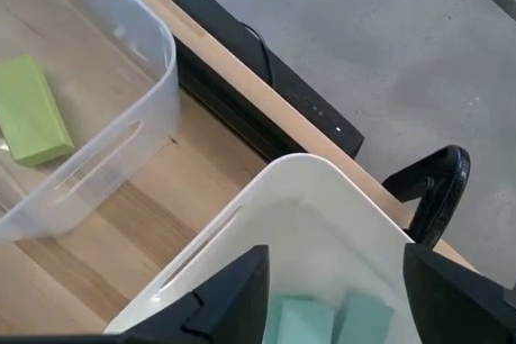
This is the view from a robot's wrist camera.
From the camera's view, if the gripper moved a little leftward, would the space between it and the green block @ (20,98) get larger or smaller?
smaller
If y counts upward from the bottom of the image, does min(y of the teal block @ (362,329), y of the green block @ (20,98)) equal the y of the teal block @ (362,329)?
yes
In a coordinate system for this image where y increases upward, would the teal block @ (362,329) get a higher y value than the green block @ (20,98)?
no
Would the left-right distance between the green block @ (20,98) and the teal block @ (362,329) start shrinking if the green block @ (20,98) rolled toward the left of the picture?
no
